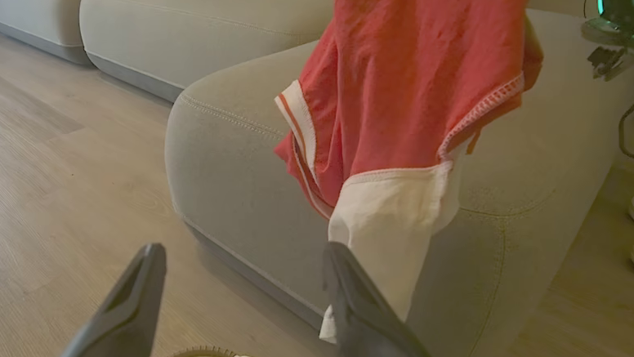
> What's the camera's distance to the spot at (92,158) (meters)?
1.071 meters.
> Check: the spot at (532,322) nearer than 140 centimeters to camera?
Yes.
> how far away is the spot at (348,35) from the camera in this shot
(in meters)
0.243 meters.
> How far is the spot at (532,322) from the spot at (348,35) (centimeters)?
70.9 centimeters.
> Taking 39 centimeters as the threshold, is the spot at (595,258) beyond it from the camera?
Yes.
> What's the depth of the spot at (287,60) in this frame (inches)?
26.1 inches.
